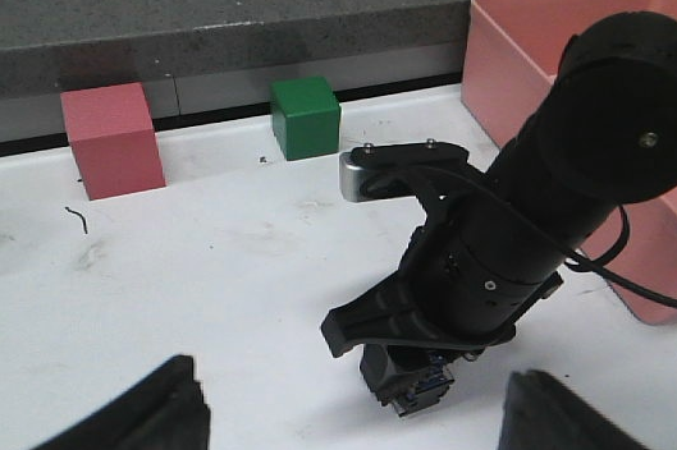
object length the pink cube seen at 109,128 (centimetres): 8.1
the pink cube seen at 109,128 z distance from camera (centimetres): 46.0
